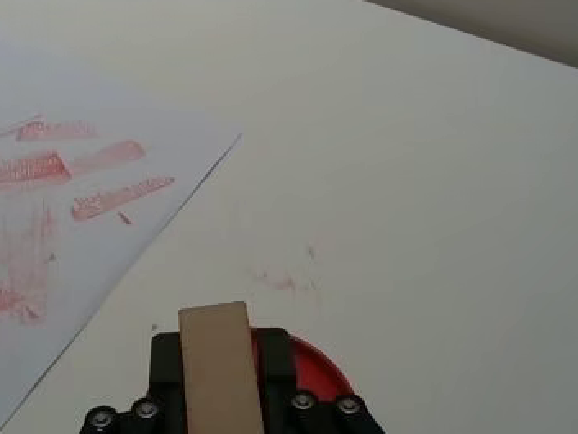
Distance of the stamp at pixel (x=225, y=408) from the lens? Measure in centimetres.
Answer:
approximately 14.5 centimetres
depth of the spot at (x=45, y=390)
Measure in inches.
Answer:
approximately 7.7 inches
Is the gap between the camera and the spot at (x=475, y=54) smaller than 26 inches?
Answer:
yes
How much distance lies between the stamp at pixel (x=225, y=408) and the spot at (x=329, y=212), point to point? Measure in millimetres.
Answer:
approximately 134 millimetres
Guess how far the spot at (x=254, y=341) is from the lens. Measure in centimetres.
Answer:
approximately 16.1 centimetres
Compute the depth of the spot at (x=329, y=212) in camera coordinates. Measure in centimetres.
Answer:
approximately 26.7 centimetres
